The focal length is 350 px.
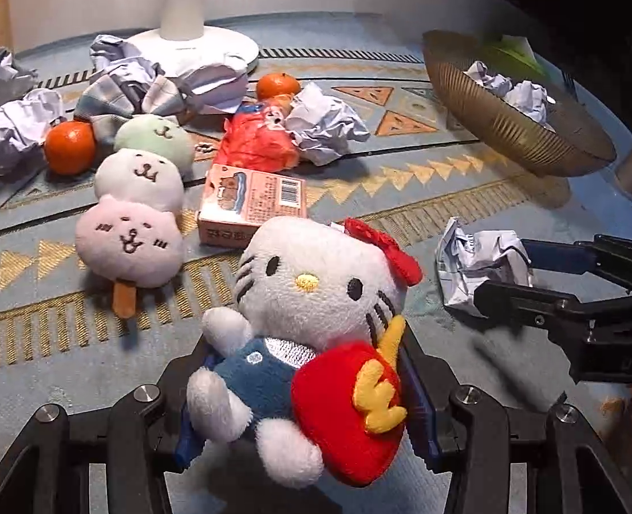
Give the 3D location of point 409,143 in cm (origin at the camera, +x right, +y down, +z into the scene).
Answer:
(8.4, -10.1, 29.7)

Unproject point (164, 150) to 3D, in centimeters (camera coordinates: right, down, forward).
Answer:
(-8.5, -5.9, 17.9)

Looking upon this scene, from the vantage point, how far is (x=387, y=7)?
1.520 feet

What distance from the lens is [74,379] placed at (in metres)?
0.124

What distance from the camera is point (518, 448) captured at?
6.5 centimetres

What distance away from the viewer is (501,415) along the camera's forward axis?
0.229ft

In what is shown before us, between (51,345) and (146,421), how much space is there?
103mm

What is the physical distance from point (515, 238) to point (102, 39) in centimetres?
33.6

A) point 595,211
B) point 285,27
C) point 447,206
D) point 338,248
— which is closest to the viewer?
point 338,248

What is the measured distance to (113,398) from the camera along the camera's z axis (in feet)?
0.410

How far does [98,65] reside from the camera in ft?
0.708

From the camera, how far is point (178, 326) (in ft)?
0.504

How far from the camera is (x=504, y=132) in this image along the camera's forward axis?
10.59 inches

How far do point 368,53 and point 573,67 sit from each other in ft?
2.219

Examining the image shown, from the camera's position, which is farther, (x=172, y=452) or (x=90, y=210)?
(x=90, y=210)

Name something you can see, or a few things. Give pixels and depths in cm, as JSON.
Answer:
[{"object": "red packet", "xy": [255, 138], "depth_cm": 21.5}, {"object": "orange box", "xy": [251, 208], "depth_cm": 17.9}, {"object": "white cat plush", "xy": [309, 287], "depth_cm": 9.6}, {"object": "stick", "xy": [132, 208], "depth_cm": 14.6}]

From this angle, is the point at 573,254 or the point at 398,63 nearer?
the point at 573,254

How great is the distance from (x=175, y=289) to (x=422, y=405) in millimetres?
129
